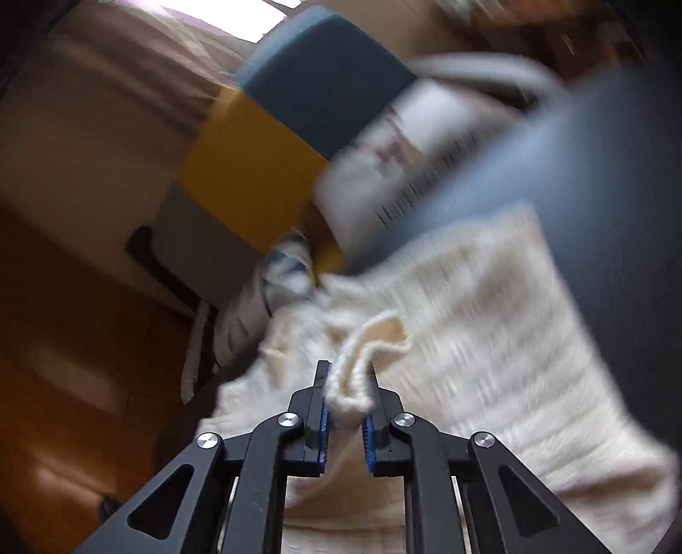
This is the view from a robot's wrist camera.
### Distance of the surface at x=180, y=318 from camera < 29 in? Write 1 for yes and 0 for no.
0

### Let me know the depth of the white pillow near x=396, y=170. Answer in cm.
51.4 cm

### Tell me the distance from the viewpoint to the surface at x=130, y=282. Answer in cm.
120.6 cm

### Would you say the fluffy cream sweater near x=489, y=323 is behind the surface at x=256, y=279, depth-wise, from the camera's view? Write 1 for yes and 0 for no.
0

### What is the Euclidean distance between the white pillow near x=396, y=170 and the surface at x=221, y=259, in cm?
73.3 cm

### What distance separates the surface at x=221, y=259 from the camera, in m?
0.945 m

